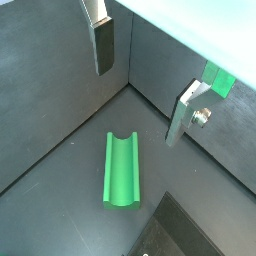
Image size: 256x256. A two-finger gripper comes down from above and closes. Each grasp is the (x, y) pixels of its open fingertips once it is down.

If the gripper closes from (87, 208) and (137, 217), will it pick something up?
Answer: No

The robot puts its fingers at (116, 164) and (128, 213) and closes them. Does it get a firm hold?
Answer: No

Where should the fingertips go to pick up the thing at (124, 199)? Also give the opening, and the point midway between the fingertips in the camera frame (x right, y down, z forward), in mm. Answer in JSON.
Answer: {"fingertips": [[101, 172], [142, 172]], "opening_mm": 78, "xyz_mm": [-6, 61, 296]}

